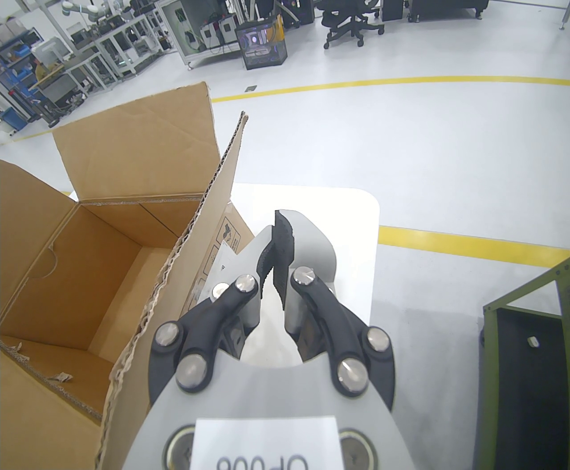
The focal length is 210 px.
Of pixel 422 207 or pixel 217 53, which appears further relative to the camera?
pixel 217 53

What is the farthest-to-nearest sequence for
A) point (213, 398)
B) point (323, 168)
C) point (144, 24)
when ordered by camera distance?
point (144, 24)
point (323, 168)
point (213, 398)

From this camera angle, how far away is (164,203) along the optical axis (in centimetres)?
30.4

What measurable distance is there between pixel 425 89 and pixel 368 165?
92.3cm

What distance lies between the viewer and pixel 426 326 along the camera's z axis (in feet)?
2.443

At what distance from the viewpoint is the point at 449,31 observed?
75.07 inches

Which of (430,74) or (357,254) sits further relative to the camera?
(430,74)

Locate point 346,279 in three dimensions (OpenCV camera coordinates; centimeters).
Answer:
(10.9, 7.8, 32.4)

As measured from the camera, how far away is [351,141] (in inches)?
53.74

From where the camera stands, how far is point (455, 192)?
989mm

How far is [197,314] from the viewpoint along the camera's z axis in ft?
0.254

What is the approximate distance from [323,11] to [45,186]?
10.387 ft

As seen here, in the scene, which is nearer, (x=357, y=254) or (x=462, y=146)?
(x=357, y=254)

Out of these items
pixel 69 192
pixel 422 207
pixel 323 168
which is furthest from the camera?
pixel 69 192

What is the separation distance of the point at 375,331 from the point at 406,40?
304.5cm

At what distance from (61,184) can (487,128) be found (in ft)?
12.066

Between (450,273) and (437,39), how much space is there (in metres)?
2.459

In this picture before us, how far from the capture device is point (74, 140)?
31.3 centimetres

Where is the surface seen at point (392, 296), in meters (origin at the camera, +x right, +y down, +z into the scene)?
(0.468, 0.268, 0.829)

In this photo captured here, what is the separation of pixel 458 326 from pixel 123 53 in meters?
5.490

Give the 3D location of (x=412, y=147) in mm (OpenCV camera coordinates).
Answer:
(814, -482, 1210)

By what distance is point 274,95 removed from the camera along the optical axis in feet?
6.443

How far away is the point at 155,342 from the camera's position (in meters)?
0.068
